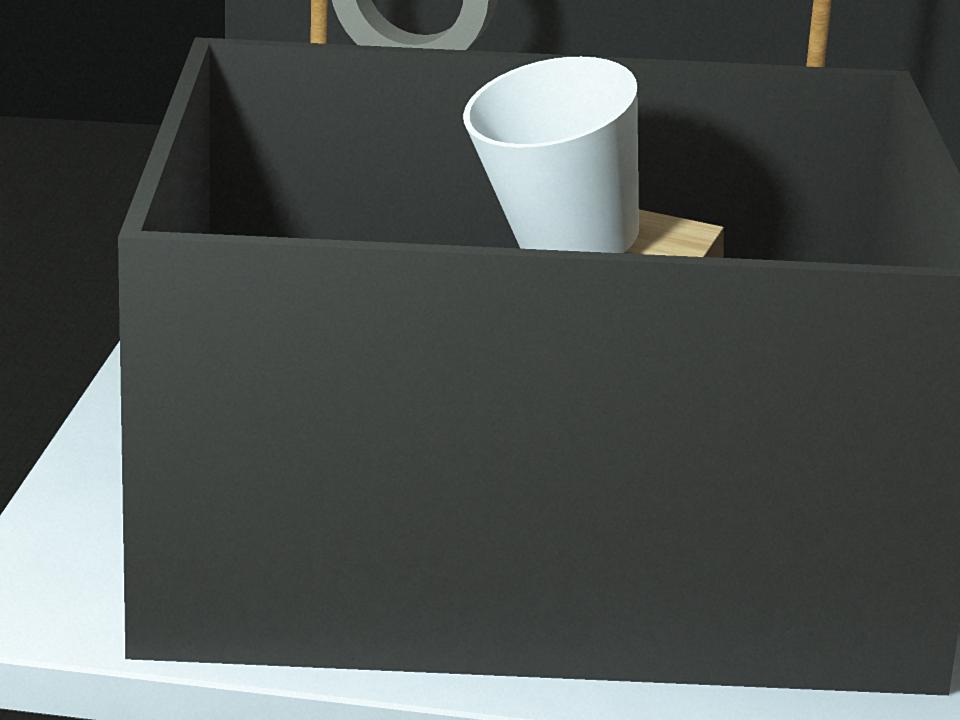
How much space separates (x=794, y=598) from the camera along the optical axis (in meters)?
1.152

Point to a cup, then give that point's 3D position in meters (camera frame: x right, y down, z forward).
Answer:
(570, 172), at (0.045, -0.093, 1.200)

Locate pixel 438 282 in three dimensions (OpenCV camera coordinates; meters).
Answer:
(-0.019, -0.035, 1.085)

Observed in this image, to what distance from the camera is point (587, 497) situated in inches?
44.50

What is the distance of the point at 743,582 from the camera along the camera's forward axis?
45.23 inches

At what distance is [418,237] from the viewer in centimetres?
138.9

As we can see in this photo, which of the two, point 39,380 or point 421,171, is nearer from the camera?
point 421,171

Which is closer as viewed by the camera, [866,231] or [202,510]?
[202,510]

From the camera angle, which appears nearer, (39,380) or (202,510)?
(202,510)

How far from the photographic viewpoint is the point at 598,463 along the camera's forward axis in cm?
112.3

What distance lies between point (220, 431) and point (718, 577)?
246 mm

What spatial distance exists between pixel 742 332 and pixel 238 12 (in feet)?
2.474

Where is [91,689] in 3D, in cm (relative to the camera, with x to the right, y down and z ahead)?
(-18.7, 15.9, 116.4)

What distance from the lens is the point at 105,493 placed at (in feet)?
4.335

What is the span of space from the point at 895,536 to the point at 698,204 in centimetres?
30.5

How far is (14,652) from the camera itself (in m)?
1.170

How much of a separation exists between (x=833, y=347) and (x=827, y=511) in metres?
0.084

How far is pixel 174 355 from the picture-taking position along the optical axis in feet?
3.613
